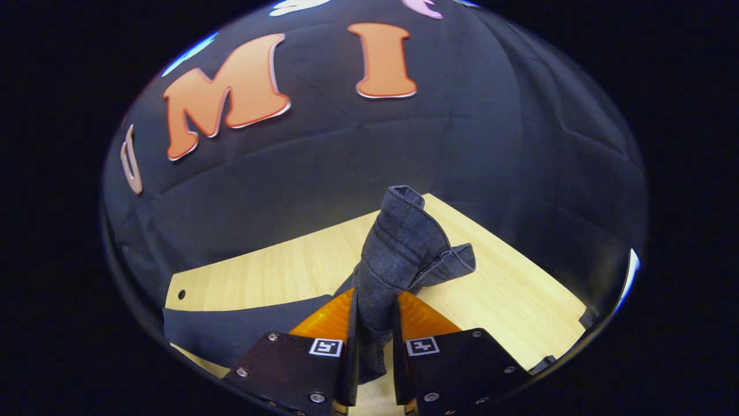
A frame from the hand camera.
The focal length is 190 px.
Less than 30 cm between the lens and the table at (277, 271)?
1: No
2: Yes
1
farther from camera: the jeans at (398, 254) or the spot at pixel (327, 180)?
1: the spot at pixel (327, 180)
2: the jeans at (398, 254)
1
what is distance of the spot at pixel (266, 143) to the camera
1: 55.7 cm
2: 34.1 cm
2
